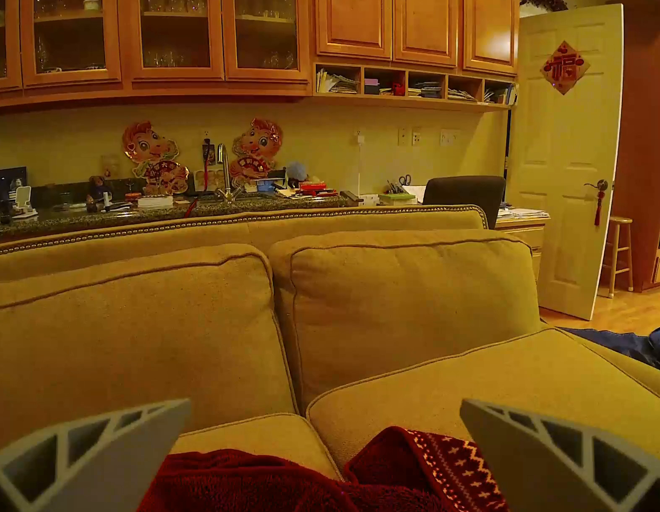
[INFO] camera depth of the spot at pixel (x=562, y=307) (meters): 2.697
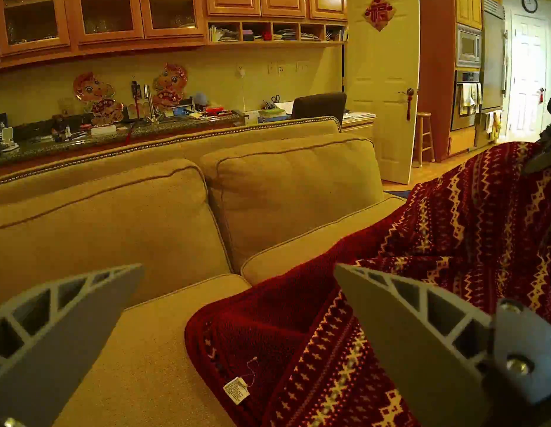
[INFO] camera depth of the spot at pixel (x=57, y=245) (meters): 0.523
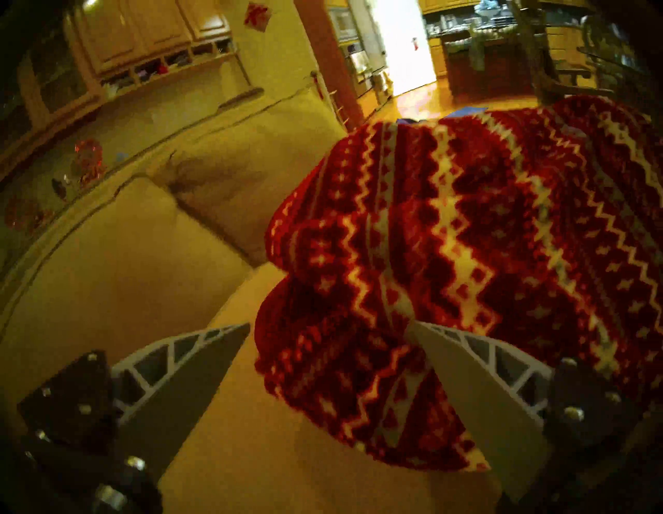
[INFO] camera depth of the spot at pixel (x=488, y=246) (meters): 0.154
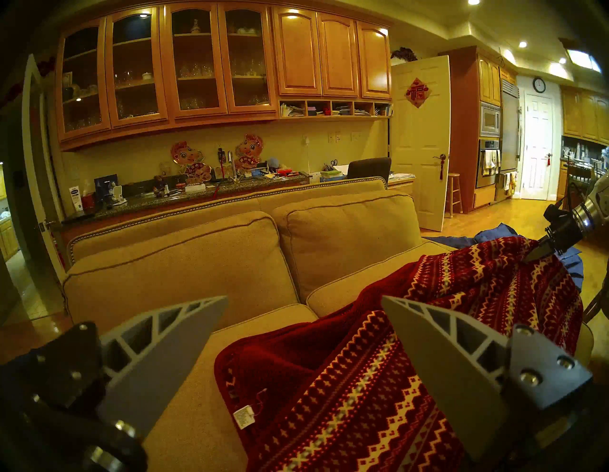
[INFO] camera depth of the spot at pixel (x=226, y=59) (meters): 1.572
